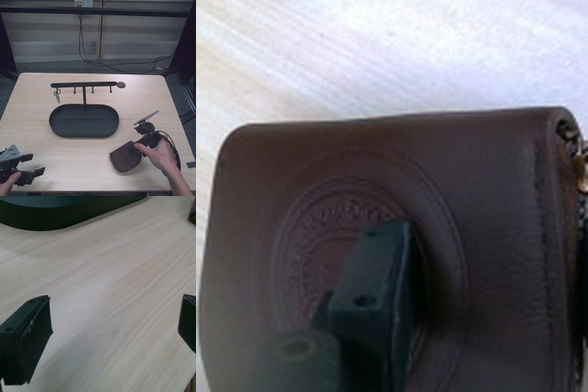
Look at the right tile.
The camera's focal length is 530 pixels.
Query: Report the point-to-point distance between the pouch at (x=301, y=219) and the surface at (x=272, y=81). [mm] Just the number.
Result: 57
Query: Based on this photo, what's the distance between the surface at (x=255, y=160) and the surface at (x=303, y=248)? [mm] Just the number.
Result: 29
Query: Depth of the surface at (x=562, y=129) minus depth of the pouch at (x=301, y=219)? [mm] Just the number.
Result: -39
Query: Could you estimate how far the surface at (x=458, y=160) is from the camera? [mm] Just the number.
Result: 123
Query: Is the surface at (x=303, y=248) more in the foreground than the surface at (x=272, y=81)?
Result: yes
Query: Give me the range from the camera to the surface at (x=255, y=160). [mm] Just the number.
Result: 147
